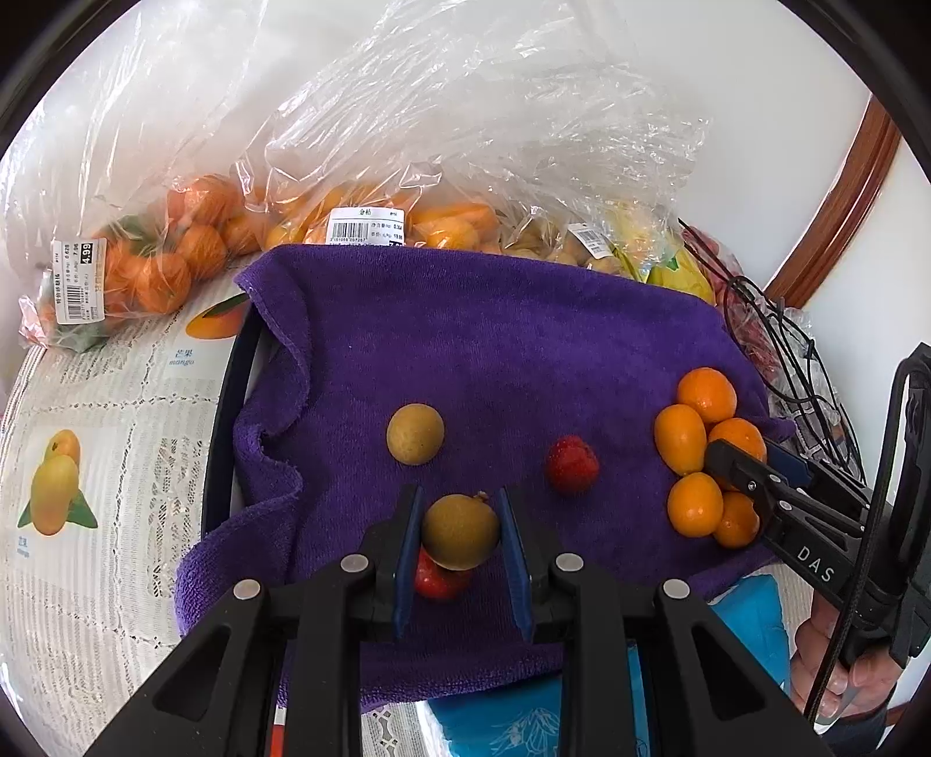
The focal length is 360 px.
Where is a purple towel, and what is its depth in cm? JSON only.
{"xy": [525, 353], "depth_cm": 20.7}
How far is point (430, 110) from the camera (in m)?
0.149
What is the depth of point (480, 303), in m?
0.215
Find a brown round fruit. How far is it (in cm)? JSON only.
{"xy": [460, 529], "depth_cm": 10.3}
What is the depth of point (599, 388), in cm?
20.5
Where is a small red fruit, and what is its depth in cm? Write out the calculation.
Location: (570, 461)
Endpoints: (553, 487), (588, 446)
Apparent size = sqrt((588 - 553)**2 + (487 - 446)**2) = 54 px
True size ~ 2.4 cm
Distance = focal length * true size / apparent size = 360 * 2.4 / 54 = 16.0 cm
